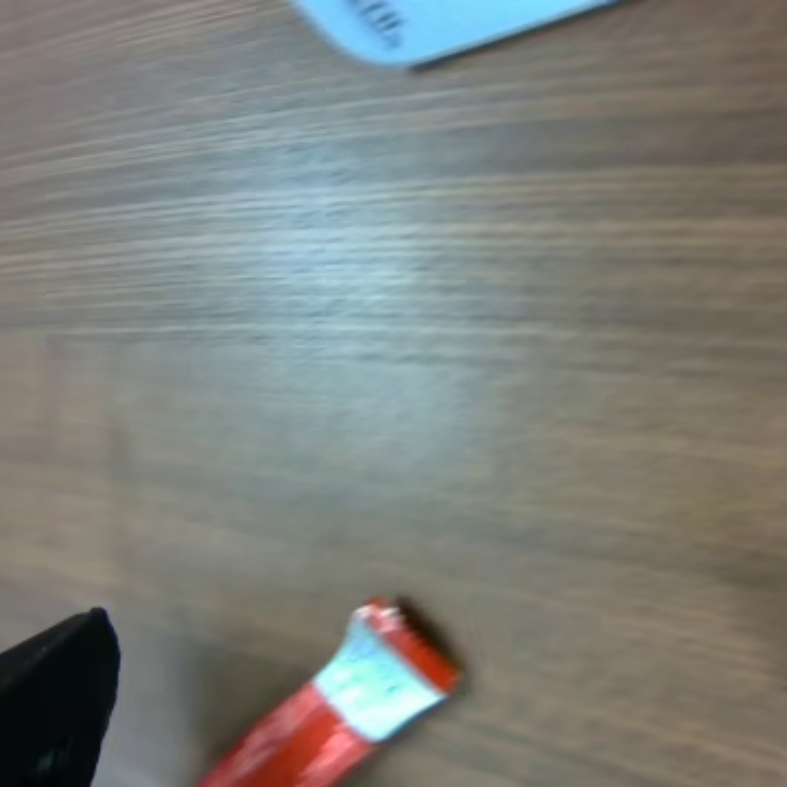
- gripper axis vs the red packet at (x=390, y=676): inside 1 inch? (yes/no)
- No
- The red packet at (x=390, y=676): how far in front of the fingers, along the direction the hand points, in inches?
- 3.1 inches in the pointing direction.
